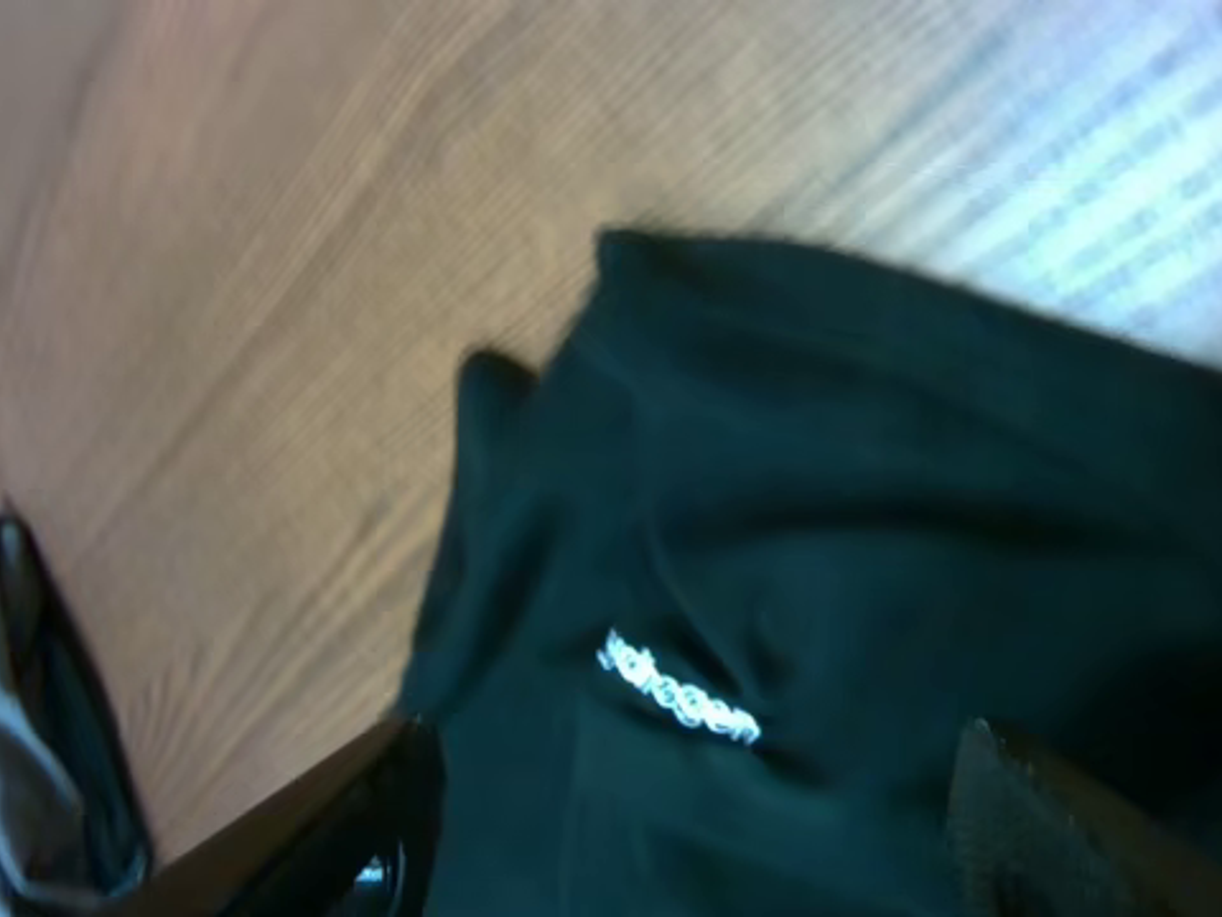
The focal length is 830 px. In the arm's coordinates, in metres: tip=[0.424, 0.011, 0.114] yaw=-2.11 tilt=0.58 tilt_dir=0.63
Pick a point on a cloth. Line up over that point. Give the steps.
Cloth: pixel (910, 513)
Spot straight below the gripper: (954, 518)
Error right in the picture ≈ -0.010 m
Error up in the picture ≈ 0.000 m
Picture right, in the arm's axes = (cos(yaw), sin(yaw)) = (cos(-2.11), sin(-2.11)) = (-0.513, -0.858)
Picture up, in the arm's axes = (-sin(yaw), cos(yaw)) = (0.858, -0.513)
Move = error right * picture right + error up * picture up = -0.010 * (-0.513, -0.858) + 0.000 * (0.858, -0.513) = (0.005, 0.009) m
New position = tip + move = (0.424, 0.011) + (0.005, 0.009) = (0.429, 0.020) m
Distance to move = sqrt(0.005^2 + 0.009^2) = 0.010 m
Lined up already (within 0.02 m)? 0.010 < 0.02, so yes
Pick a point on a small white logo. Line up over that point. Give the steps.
Small white logo: pixel (706, 711)
Spot straight below the gripper: (954, 518)
Error right in the picture ≈ -0.060 m
Error up in the picture ≈ -0.063 m
Picture right, in the arm's axes = (cos(yaw), sin(yaw)) = (cos(-2.11), sin(-2.11)) = (-0.513, -0.858)
Picture up, in the arm's axes = (-sin(yaw), cos(yaw)) = (0.858, -0.513)
Move = error right * picture right + error up * picture up = -0.060 * (-0.513, -0.858) + (-0.063) * (0.858, -0.513) = (-0.023, 0.084) m
New position = tip + move = (0.424, 0.011) + (-0.023, 0.084) = (0.401, 0.095) m
Distance to move = sqrt((-0.023)^2 + 0.084^2) = 0.087 m
Lined up already (within 0.02 m)? 0.087 >= 0.02, so no
